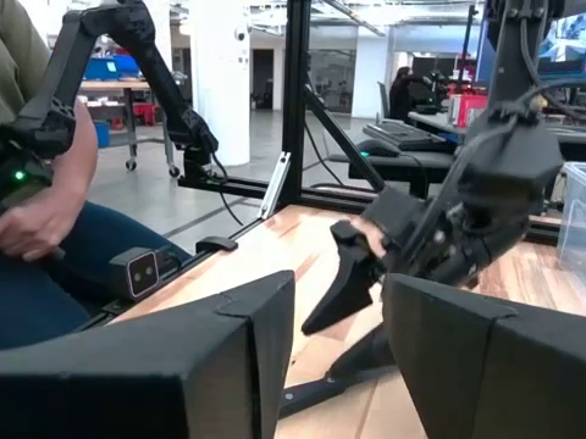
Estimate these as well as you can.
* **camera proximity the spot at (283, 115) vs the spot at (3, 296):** The spot at (3, 296).
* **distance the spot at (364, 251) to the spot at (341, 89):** 4.592 m.
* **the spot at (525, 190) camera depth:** 0.275 m.
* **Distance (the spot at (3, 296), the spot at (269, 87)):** 4.526 m.
